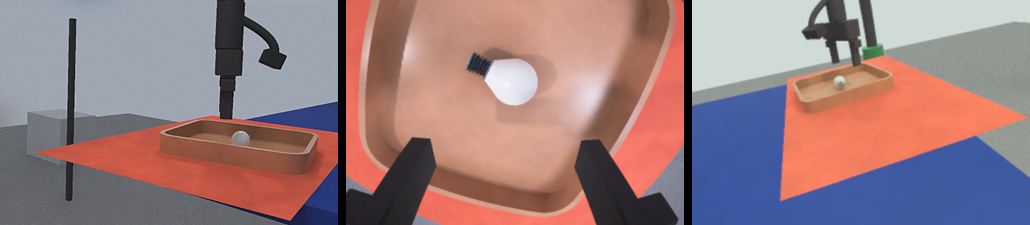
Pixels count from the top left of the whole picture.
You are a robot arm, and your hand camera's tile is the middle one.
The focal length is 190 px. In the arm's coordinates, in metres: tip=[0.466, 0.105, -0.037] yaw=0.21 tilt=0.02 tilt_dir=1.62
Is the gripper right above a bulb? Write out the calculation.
Bulb: at (506, 77)
Where the gripper would land: (506, 112)
Gap right in the image ≈ 0.000 m
Gap up in the image ≈ 0.034 m
Image right, in the arm's axes = (cos(yaw), sin(yaw)) = (cos(0.21), sin(0.21)) = (0.978, 0.208)
Image up, in the arm's axes = (-sin(yaw), cos(yaw)) = (-0.208, 0.978)
Move = gap right × image right + gap up × image up = 0.000 × (0.978, 0.208) + 0.034 × (-0.208, 0.978) = (-0.007, 0.033) m
Target = tip + move = (0.466, 0.105) + (-0.007, 0.033) = (0.459, 0.138) m
Distance to move = √((-0.007)² + 0.033²) = 0.034 m
Lined up (within 0.02 m)? 0.034 ≥ 0.02, so no
